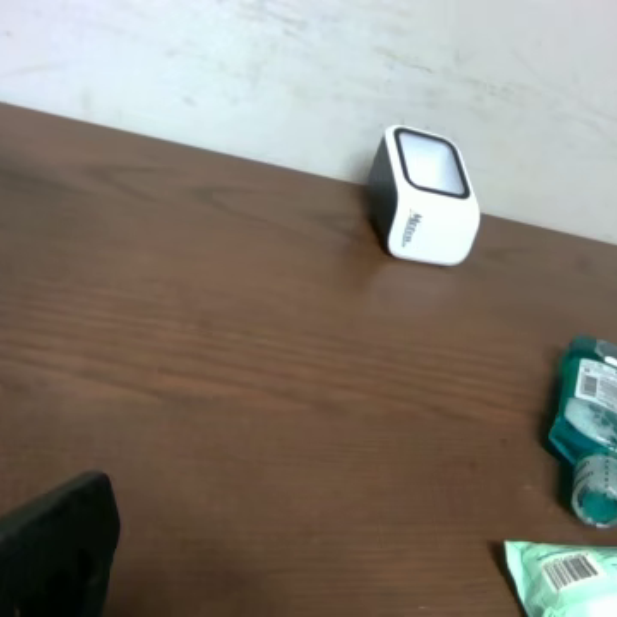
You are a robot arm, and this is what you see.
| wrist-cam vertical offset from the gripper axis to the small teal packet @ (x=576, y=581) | Down: 0.164 m. |
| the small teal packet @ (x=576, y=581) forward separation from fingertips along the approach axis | 0.112 m. |
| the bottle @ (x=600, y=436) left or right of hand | Right. |
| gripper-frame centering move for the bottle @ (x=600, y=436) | Right: 0.139 m, then down: 0.154 m. |
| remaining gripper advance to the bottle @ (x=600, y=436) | 0.210 m. |
